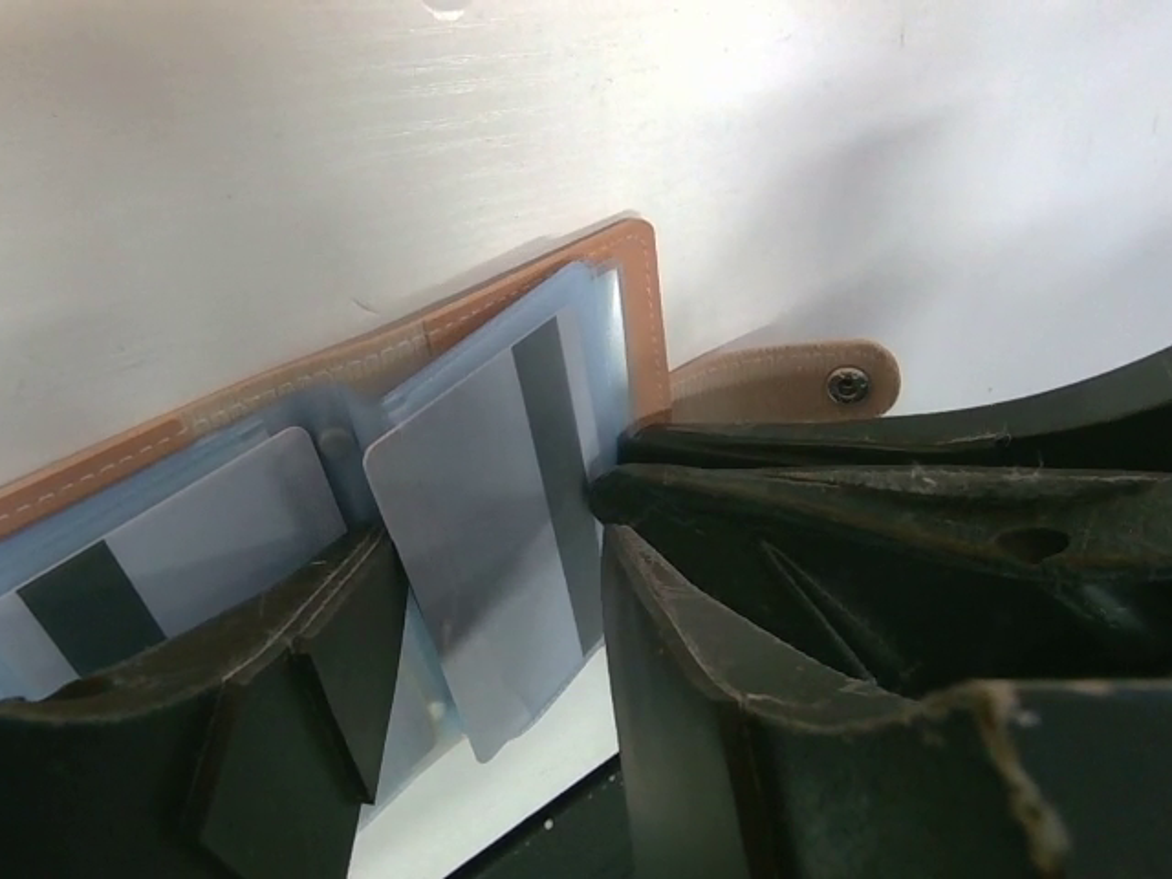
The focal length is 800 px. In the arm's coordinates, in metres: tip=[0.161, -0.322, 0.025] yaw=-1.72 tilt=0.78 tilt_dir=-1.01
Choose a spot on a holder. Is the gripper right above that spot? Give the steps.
Holder: pixel (13, 515)
Spot straight below the gripper: (479, 522)
Offset right in the image ≈ -0.073 m
Offset up in the image ≈ 0.021 m
Image right, in the arm's axes = (cos(yaw), sin(yaw)) = (cos(-1.72), sin(-1.72)) = (-0.149, -0.989)
Image up, in the arm's axes = (-sin(yaw), cos(yaw)) = (0.989, -0.149)
Move = offset right · image right + offset up · image up = -0.073 · (-0.149, -0.989) + 0.021 · (0.989, -0.149) = (0.032, 0.069) m
New position = tip + move = (0.161, -0.322) + (0.032, 0.069) = (0.193, -0.253) m
Length of the move = √(0.032² + 0.069²) = 0.076 m
Lined up (within 0.02 m)? 0.076 ≥ 0.02, so no
